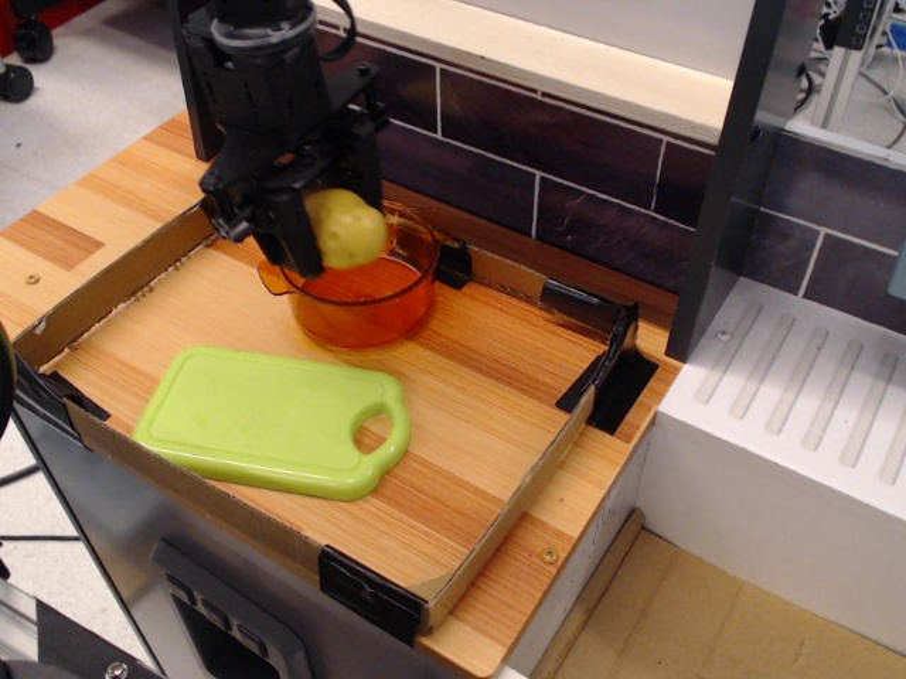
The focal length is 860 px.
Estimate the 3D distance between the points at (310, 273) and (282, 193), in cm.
4.4
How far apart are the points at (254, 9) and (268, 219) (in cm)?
8.3
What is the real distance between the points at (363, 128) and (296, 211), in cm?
5.1
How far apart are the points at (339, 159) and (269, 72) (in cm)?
6.4
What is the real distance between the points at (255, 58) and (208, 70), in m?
0.03
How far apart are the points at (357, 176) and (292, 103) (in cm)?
5.7
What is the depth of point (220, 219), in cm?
34.7
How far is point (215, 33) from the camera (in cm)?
32.3
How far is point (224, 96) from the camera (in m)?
0.35
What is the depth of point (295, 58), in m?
0.34
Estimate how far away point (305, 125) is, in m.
0.35
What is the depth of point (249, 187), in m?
0.35
